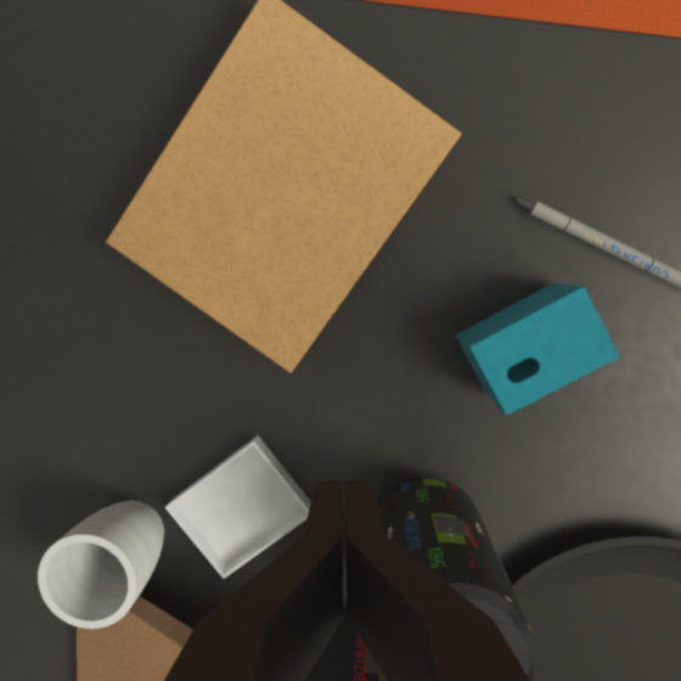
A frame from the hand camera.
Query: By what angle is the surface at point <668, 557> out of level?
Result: roughly 23°
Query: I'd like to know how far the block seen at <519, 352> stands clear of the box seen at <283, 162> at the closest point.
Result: roughly 7 centimetres
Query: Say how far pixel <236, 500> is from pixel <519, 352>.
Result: roughly 20 centimetres
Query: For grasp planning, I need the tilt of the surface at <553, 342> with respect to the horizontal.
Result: roughly 0°
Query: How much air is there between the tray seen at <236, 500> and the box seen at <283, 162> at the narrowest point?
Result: roughly 5 centimetres
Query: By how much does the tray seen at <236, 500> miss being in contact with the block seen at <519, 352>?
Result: roughly 13 centimetres
